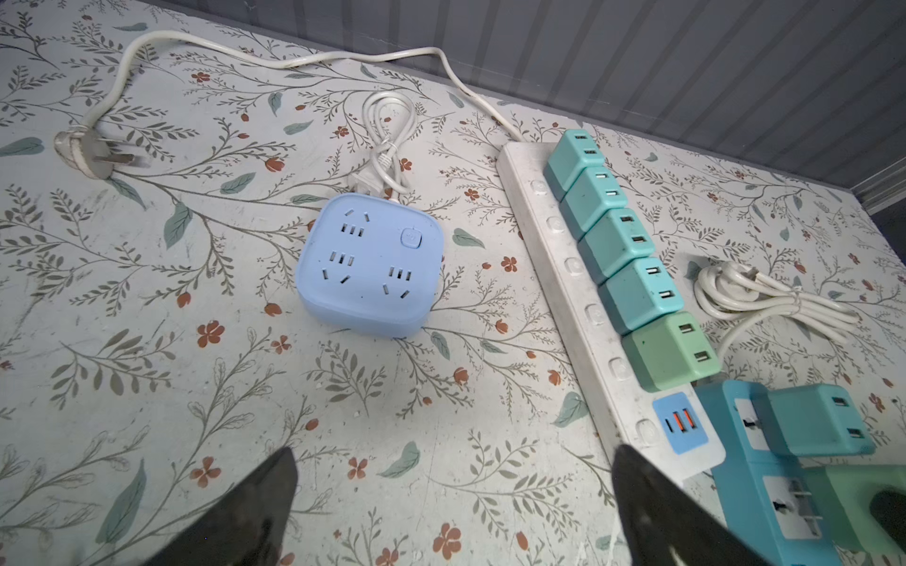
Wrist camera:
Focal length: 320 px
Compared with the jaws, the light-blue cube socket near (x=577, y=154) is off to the right.
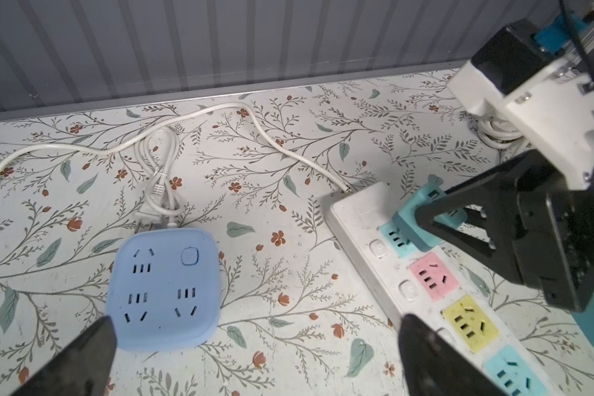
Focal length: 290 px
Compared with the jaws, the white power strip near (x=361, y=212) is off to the right.
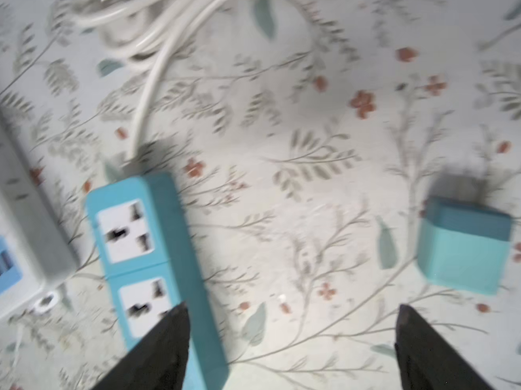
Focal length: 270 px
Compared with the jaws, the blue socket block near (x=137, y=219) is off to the left.
